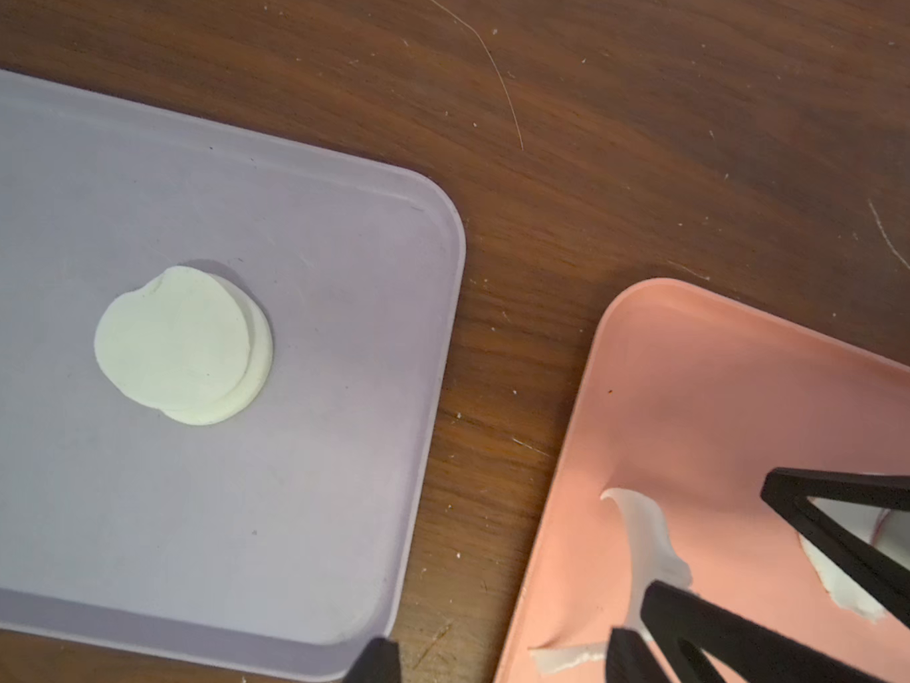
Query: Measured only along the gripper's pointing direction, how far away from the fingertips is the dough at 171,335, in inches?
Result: 5.1
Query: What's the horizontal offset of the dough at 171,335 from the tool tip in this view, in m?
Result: 0.141 left
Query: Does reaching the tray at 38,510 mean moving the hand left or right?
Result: left
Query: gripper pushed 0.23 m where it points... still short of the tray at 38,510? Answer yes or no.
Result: no
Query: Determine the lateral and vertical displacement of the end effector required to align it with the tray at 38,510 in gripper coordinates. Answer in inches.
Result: 7.9 left and 2.0 down
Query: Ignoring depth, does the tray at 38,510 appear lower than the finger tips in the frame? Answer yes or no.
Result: no
